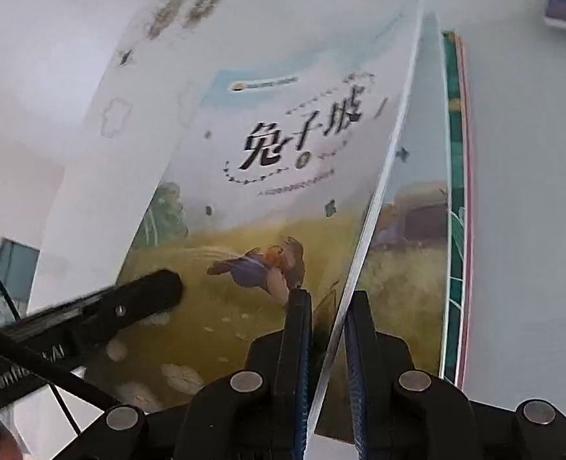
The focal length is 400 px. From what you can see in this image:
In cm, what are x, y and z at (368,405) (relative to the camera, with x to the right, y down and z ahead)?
(1.7, 3.6, 7.5)

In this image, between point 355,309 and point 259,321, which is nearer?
point 355,309

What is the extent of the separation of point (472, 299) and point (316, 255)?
7.7 cm

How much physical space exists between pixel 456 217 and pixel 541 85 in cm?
9.1

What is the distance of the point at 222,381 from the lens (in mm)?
83

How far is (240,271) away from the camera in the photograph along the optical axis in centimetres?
18.0

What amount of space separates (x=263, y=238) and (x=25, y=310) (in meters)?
1.591

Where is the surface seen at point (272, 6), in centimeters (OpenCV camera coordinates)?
(-1.5, -21.8, 35.3)

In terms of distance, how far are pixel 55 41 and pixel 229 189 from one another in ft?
4.964

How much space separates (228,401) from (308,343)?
28 mm

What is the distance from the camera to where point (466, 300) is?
0.546ft

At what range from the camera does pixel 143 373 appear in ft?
0.552

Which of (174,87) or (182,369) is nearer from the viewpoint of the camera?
(182,369)

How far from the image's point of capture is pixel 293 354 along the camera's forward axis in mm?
90

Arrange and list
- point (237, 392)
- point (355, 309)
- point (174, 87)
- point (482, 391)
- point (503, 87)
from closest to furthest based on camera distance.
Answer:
point (237, 392) < point (355, 309) < point (482, 391) < point (503, 87) < point (174, 87)

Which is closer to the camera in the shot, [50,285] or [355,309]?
[355,309]

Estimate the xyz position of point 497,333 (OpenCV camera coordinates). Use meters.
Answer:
(0.094, 0.048, 0.157)

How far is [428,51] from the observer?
0.645ft

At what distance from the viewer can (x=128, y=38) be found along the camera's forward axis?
626mm

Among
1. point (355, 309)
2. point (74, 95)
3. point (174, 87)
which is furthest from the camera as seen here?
point (74, 95)

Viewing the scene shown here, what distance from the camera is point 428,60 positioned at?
0.195 metres

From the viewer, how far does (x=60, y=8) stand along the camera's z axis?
122.4cm

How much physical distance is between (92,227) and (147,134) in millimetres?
131
